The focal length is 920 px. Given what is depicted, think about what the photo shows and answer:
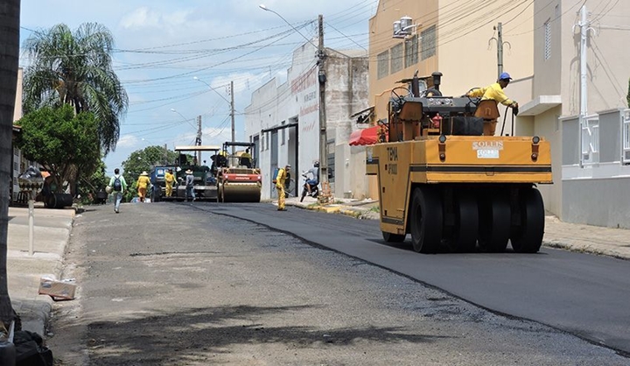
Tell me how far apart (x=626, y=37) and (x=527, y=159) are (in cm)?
1197

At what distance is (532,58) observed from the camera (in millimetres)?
35375

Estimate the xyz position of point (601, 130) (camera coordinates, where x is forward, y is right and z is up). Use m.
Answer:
(21.86, 6.80, 1.26)

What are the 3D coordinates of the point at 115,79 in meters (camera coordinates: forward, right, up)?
(44.22, -9.55, 4.97)

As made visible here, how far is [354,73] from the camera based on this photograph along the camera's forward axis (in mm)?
51125

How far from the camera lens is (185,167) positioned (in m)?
47.8

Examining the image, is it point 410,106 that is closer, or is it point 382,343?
point 382,343

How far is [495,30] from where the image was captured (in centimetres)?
3488

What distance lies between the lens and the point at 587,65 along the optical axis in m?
24.5

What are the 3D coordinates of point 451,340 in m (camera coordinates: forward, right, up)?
(7.56, 1.12, -1.29)

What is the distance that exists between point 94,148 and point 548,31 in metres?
16.8

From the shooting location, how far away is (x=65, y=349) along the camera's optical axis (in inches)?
300

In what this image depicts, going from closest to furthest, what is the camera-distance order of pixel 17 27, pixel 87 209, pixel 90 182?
pixel 17 27 → pixel 87 209 → pixel 90 182

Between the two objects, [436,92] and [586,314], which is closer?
[586,314]

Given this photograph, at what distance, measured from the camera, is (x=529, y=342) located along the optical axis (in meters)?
7.39

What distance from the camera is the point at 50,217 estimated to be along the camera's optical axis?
26359 millimetres

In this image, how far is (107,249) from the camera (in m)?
16.9

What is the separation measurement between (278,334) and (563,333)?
243cm

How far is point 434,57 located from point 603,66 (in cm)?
1143

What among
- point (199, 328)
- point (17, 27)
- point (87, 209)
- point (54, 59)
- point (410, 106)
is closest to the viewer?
point (17, 27)

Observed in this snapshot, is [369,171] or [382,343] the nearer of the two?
[382,343]

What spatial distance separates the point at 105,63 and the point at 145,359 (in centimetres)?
3849

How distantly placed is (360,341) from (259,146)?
6567 cm
